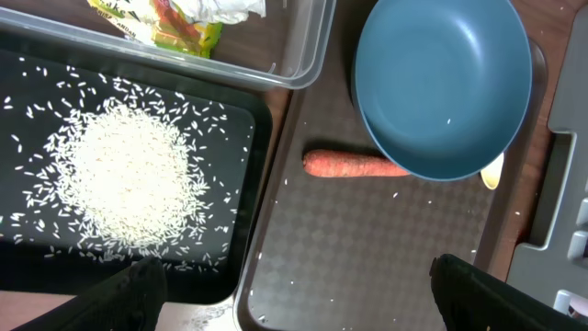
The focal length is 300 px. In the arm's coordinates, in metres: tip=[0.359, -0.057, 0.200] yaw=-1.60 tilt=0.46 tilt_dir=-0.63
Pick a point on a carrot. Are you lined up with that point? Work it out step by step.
Carrot: at (327, 164)
Where the gripper would land: (237, 183)
Offset right in the image ~ 0.082 m
Offset up in the image ~ 0.020 m
Image right, in the arm's axes = (cos(yaw), sin(yaw)) = (cos(-1.60), sin(-1.60)) = (-0.029, -1.000)
Image up, in the arm's axes = (-sin(yaw), cos(yaw)) = (1.000, -0.029)
Move = offset right * image right + offset up * image up = 0.082 * (-0.029, -1.000) + 0.020 * (1.000, -0.029) = (0.018, -0.083) m
Goal = tip + move = (0.359, -0.057) + (0.018, -0.083) = (0.377, -0.140) m
Distance to move = sqrt(0.018**2 + (-0.083)**2) = 0.085 m
Lined up (within 0.02 m)? 0.085 >= 0.02, so no
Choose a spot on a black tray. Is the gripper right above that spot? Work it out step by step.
Black tray: at (64, 275)
Where the gripper would land: (237, 183)
Offset right in the image ~ -0.148 m
Offset up in the image ~ -0.075 m
Image right, in the arm's axes = (cos(yaw), sin(yaw)) = (cos(-1.60), sin(-1.60)) = (-0.029, -1.000)
Image up, in the arm's axes = (-sin(yaw), cos(yaw)) = (1.000, -0.029)
Move = offset right * image right + offset up * image up = -0.148 * (-0.029, -1.000) + (-0.075) * (1.000, -0.029) = (-0.071, 0.150) m
Goal = tip + move = (0.359, -0.057) + (-0.071, 0.150) = (0.288, 0.093) m
Distance to move = sqrt((-0.071)**2 + 0.150**2) = 0.166 m
Lined up (within 0.02 m)? 0.166 >= 0.02, so no
